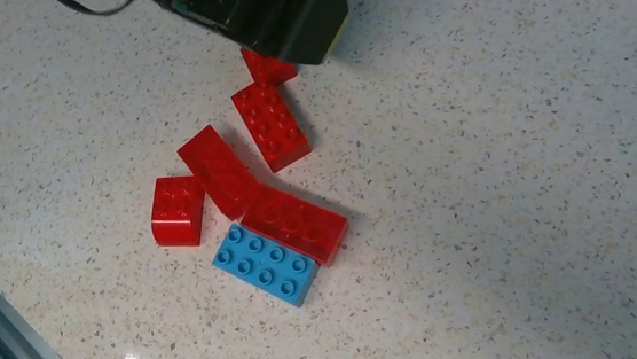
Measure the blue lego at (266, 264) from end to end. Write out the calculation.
Real span ≈ 6.6 cm
Edges: (222, 242), (309, 285)
Apparent span = √((309 - 222)² + (285 - 242)²) = 97 px
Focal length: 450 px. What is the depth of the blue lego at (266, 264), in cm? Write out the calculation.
Depth = focal length × real span / apparent span = 450 × 6.6 / 97 = 30.6 cm
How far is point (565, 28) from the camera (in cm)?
29.8
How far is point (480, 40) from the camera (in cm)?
31.1
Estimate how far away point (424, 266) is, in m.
0.284
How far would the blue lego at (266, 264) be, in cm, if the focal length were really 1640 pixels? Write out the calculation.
Depth = focal length × real span / apparent span = 1640 × 6.6 / 97 = 111.6 cm
